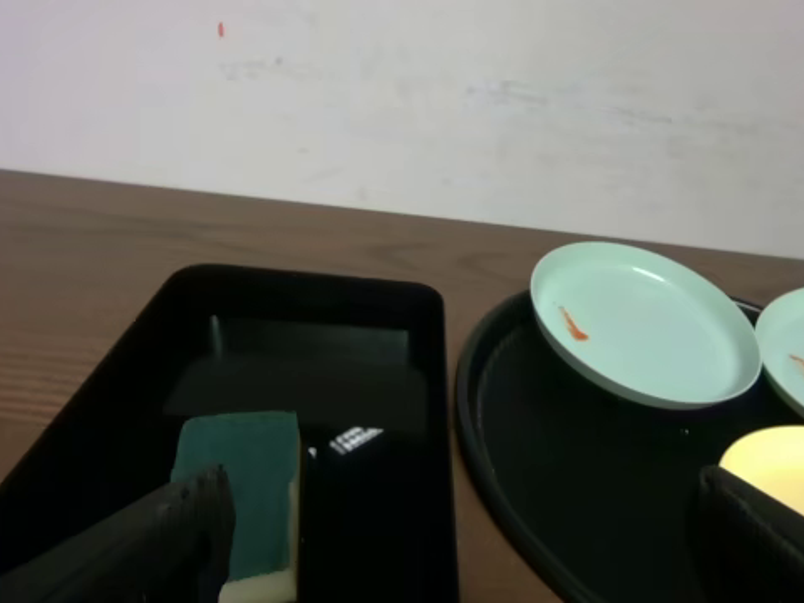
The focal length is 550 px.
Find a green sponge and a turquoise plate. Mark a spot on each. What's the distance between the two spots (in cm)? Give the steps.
Green sponge: at (247, 443), depth ≈ 27.0 cm
Turquoise plate: at (645, 327), depth ≈ 43.9 cm
Offset across the image ≈ 26.1 cm
Depth offset = 43.9 - 27.0 = 16.9 cm
Straight-line distance = √(offset across the image² + depth offset²) = √(26.1² + 16.9²) = 31.1 cm
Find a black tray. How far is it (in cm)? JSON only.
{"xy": [250, 340], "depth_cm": 38.7}
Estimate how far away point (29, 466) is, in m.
0.236
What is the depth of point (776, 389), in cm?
39.1
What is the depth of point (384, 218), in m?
0.598
